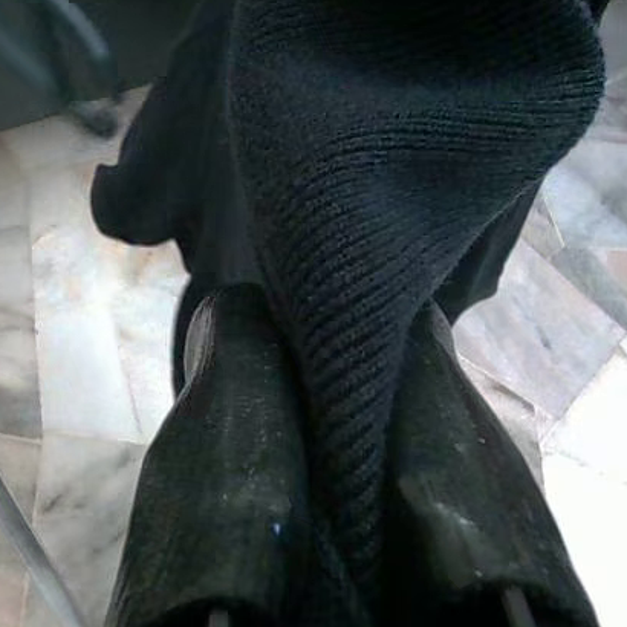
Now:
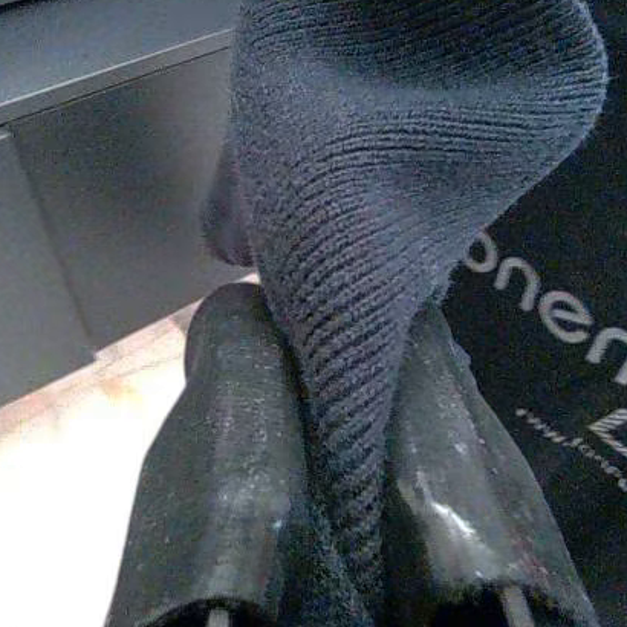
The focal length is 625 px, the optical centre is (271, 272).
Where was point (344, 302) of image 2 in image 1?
moved
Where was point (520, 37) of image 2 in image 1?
on the gripper
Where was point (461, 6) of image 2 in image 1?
on the gripper
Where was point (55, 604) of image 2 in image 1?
[27, 314]
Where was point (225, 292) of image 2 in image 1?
on the gripper
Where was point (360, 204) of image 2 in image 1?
moved
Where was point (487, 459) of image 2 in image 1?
on the gripper
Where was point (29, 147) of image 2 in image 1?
out of view
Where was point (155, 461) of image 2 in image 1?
on the gripper
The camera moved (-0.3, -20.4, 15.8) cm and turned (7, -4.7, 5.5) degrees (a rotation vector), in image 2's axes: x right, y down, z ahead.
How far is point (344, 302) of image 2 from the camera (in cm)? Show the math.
In image 1: it moved, so can't triangulate
Estimated depth ≈ 6.3 cm
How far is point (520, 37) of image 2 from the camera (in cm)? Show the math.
In image 1: it moves with the camera, so can't triangulate
Estimated depth ≈ 7.4 cm
